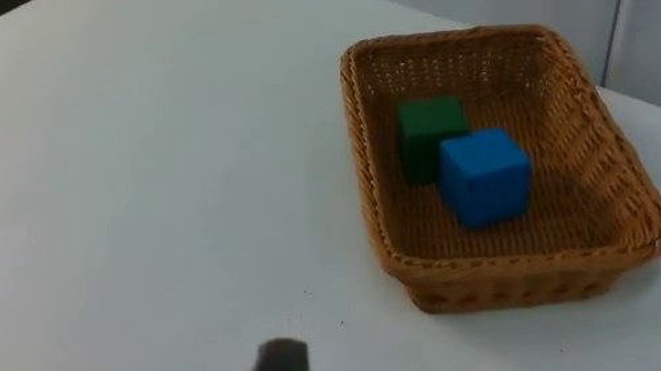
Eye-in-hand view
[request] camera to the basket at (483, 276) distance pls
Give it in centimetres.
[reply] 51.6 cm
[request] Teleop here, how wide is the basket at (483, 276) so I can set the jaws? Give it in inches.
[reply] 7.8 in
